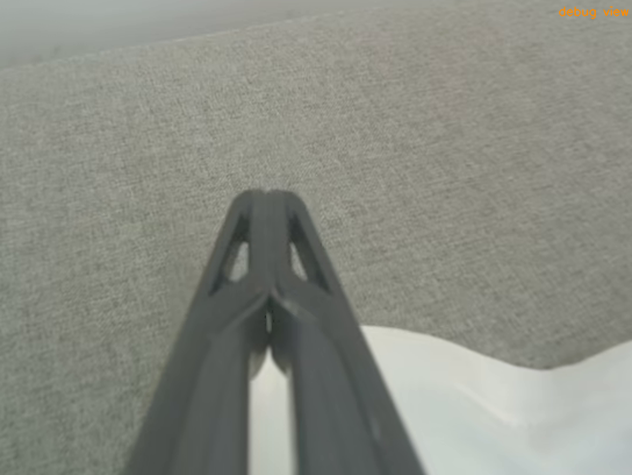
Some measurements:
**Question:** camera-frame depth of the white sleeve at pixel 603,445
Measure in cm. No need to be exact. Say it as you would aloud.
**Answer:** fifteen centimetres

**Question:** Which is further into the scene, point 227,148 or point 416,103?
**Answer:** point 416,103

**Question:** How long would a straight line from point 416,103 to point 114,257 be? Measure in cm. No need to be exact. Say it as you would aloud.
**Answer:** thirteen centimetres

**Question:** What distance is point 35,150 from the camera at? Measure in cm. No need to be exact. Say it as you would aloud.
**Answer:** seventeen centimetres

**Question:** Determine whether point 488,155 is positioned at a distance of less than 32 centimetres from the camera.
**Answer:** yes

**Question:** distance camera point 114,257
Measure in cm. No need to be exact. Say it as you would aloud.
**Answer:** fifteen centimetres

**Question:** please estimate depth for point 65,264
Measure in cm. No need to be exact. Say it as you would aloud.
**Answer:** fifteen centimetres

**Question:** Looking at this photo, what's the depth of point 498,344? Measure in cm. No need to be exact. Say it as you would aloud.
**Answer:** sixteen centimetres

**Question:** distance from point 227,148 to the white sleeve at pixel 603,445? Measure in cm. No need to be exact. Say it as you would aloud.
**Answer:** thirteen centimetres

